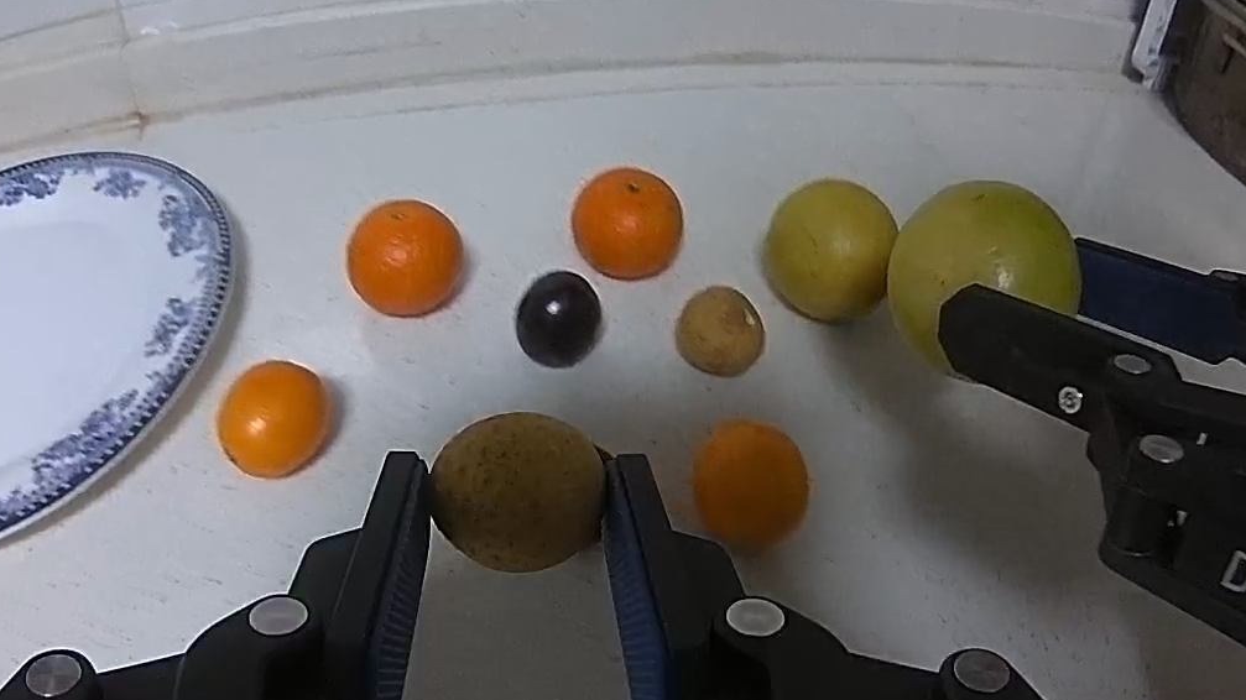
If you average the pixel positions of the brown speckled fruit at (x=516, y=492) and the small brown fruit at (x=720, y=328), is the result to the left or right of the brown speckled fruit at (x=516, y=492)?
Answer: Right.
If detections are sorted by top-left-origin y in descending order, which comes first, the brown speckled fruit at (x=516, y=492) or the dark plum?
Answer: The brown speckled fruit.
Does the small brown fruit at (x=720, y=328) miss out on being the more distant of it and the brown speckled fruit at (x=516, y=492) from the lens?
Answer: No.
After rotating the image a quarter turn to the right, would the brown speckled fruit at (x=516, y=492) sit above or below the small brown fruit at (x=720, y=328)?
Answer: Above.
